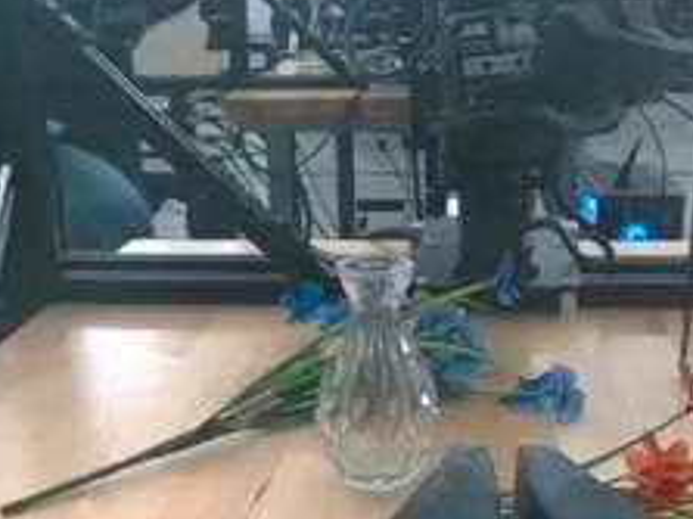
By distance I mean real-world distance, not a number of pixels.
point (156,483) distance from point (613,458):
23.4 centimeters
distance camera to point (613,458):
50.9 centimeters
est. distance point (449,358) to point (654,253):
27.2 centimeters
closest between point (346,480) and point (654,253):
point (346,480)
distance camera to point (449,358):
60.6 centimeters
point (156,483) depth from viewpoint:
51.1 centimeters
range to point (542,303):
73.0 centimeters
